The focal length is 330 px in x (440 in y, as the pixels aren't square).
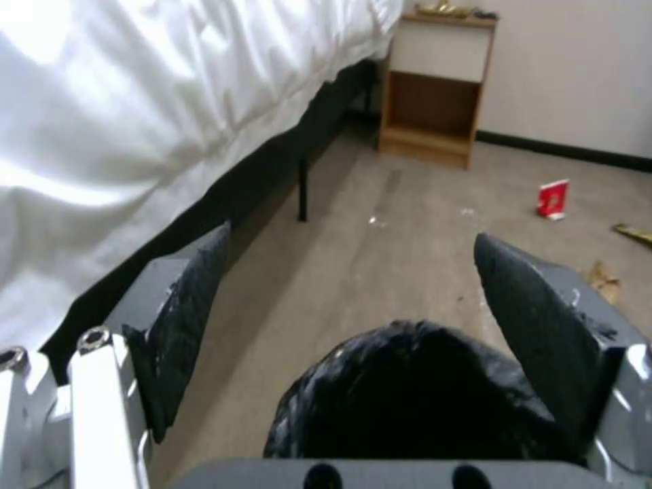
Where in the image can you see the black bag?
[414,395]

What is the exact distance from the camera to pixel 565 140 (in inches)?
62.93

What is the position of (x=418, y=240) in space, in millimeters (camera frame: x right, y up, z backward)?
(282, 5, -1011)

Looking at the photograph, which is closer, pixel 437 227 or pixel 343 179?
pixel 437 227

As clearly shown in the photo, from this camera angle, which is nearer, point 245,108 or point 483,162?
point 245,108

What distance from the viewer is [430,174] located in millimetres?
1378

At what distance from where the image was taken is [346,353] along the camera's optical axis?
294mm

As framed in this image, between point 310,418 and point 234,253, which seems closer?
point 310,418

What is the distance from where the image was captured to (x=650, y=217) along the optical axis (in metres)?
1.200

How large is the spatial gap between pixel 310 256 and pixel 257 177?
1.048 ft

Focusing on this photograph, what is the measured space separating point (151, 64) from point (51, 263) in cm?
15.8

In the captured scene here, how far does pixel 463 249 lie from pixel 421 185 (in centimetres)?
36.3

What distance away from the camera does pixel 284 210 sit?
1106mm

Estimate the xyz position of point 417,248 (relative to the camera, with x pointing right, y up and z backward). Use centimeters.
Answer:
(26.8, -1.5, -97.5)

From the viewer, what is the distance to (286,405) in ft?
0.854

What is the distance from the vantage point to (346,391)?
0.959ft

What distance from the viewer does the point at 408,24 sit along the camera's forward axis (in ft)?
4.300

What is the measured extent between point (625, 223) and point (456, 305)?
0.831 metres
